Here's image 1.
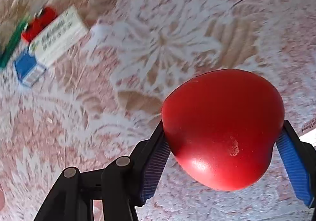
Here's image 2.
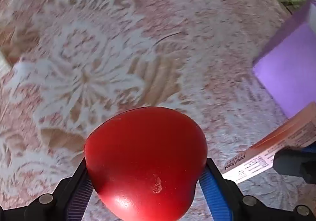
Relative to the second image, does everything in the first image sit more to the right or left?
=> Right
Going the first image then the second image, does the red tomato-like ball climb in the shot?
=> No
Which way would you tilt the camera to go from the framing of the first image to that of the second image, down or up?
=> Up
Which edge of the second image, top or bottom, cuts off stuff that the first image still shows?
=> Bottom
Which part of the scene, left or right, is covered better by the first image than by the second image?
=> Left
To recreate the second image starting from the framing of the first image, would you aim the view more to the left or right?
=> Right
